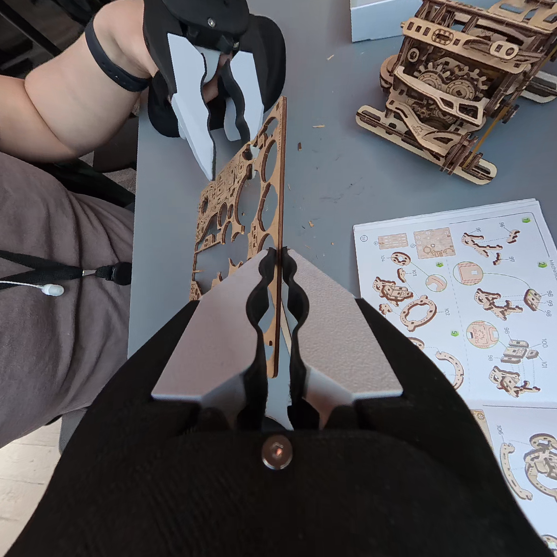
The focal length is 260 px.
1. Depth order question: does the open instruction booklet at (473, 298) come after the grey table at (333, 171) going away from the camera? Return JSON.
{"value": false}
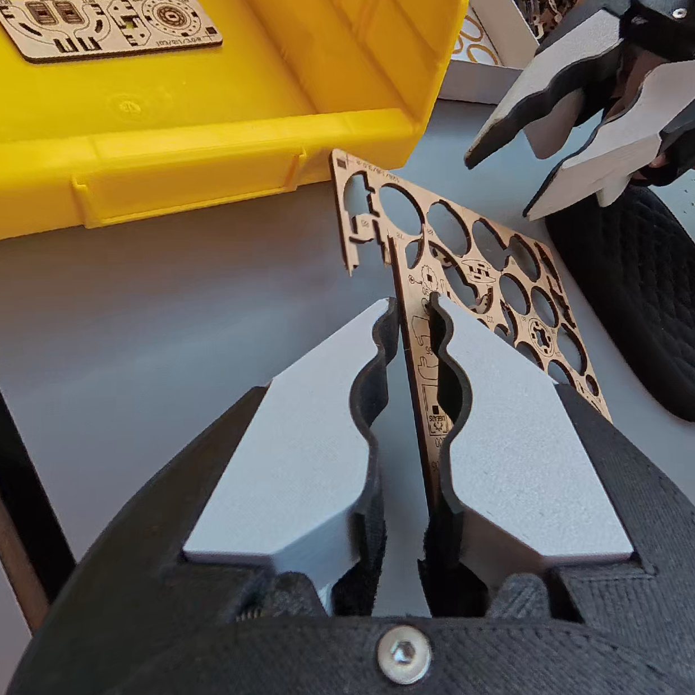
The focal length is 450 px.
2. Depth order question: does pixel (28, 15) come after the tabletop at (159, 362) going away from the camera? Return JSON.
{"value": true}
